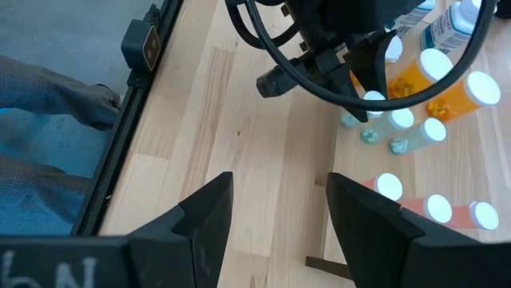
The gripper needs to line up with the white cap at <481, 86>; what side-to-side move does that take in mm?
264 millimeters to the right

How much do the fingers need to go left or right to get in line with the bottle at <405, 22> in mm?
210 millimeters to the right

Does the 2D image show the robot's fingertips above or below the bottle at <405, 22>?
below

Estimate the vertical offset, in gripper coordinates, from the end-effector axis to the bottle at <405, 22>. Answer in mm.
90 millimeters up

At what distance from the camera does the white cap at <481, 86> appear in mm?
309 millimeters

